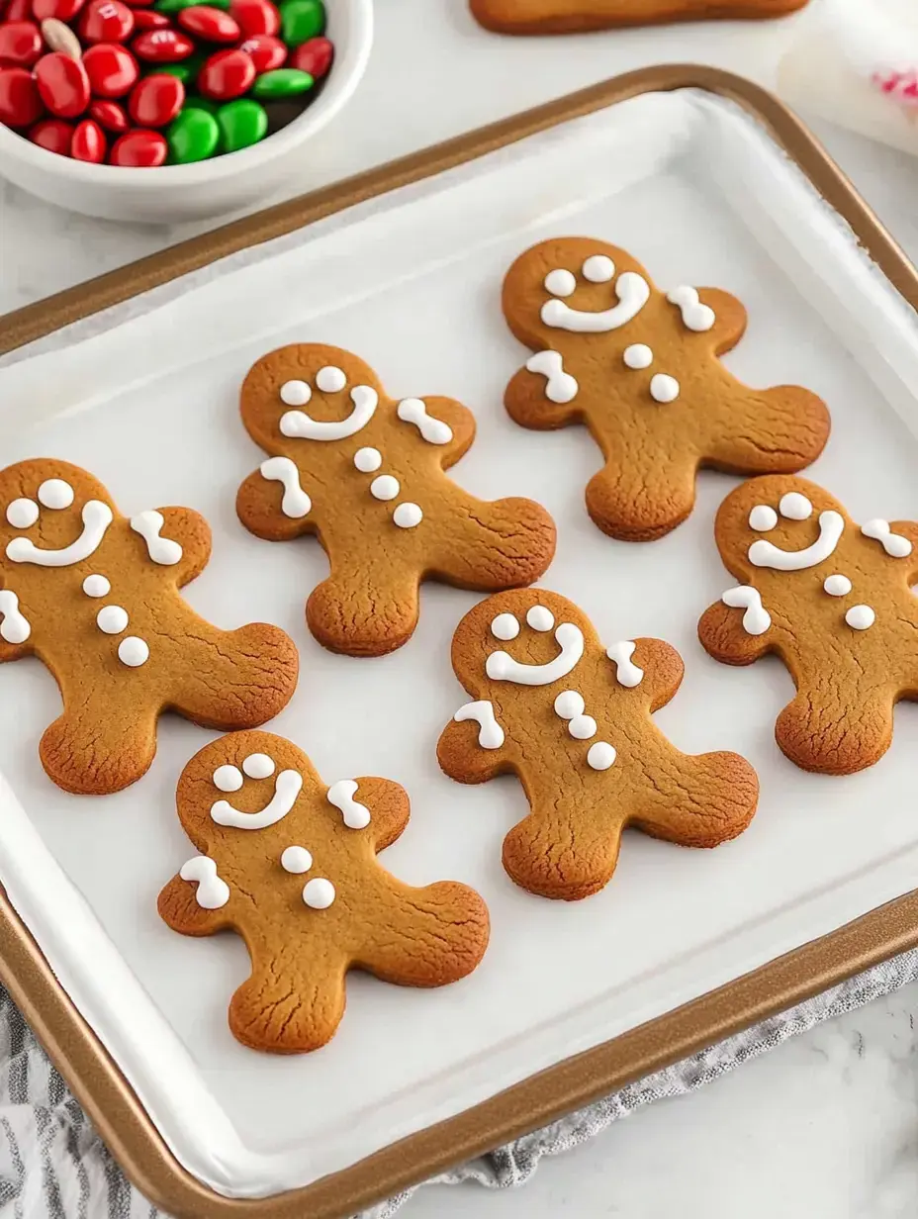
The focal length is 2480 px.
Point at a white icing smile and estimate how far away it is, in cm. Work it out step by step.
Location: (604, 317)
Opposite edges: (546, 325), (649, 293)
Size in pixels = √((649 - 546)² + (325 - 293)²) = 108 px
Real size ≈ 2.8 cm
Depth = focal length × real size / size in pixels = 2480 × 2.8 / 108 = 64.3 cm
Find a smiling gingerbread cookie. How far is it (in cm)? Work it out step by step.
Location: (645, 384)
Opposite edges: (510, 269), (791, 472)
Size in pixels = √((791 - 510)² + (472 - 269)²) = 347 px
Real size ≈ 9.0 cm
Depth = focal length × real size / size in pixels = 2480 × 9.0 / 347 = 64.3 cm
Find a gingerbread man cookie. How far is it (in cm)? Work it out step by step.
Location: (309, 889)
Opposite edges: (189, 762), (402, 984)
Size in pixels = √((402 - 189)² + (984 - 762)²) = 308 px
Real size ≈ 7.3 cm
Depth = focal length × real size / size in pixels = 2480 × 7.3 / 308 = 58.8 cm
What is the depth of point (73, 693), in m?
0.61
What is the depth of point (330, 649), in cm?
62.0
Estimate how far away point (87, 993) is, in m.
0.57
